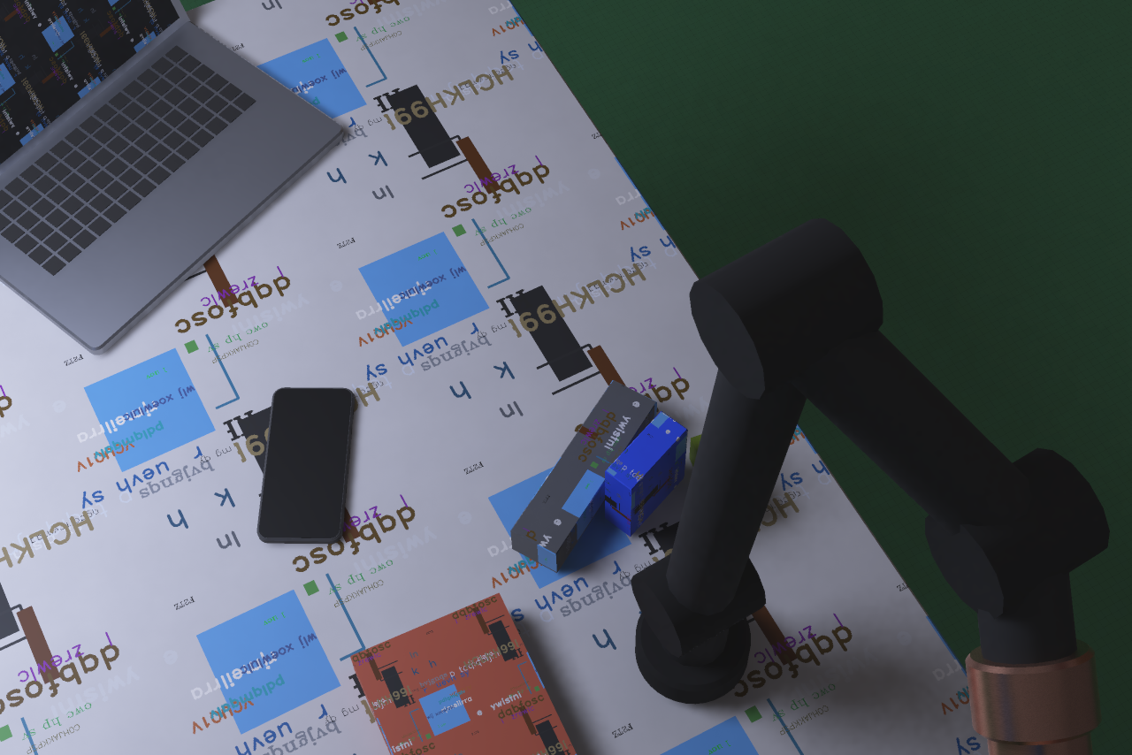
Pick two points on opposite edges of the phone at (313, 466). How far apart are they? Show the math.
Actual span ≈ 7.2 cm
Endpoints: (264, 462), (347, 469)
Span in pixels = sqrt((347 - 264)^2 + (469 - 462)^2) = 83 px
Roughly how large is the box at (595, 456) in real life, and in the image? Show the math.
Actual span ≈ 17.3 cm
Endpoints: (529, 558), (637, 393)
Span in pixels = sqrt((637 - 529)^2 + (558 - 393)^2) = 197 px
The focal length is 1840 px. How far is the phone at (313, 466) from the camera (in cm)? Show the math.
Distance from the camera = focal length * actual span / span in pixels = 1840 * 7.2 / 83 = 159.6 cm
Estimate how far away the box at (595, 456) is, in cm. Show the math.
Distance from the camera = focal length * actual span / span in pixels = 1840 * 17.3 / 197 = 161.6 cm
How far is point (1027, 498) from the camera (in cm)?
103.3
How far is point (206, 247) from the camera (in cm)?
170.2
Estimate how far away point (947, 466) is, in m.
1.006
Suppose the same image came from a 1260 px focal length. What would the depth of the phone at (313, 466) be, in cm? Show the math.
Distance from the camera = focal length * actual span / span in pixels = 1260 * 7.2 / 83 = 109.3 cm
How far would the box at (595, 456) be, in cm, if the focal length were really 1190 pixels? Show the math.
Distance from the camera = focal length * actual span / span in pixels = 1190 * 17.3 / 197 = 104.5 cm
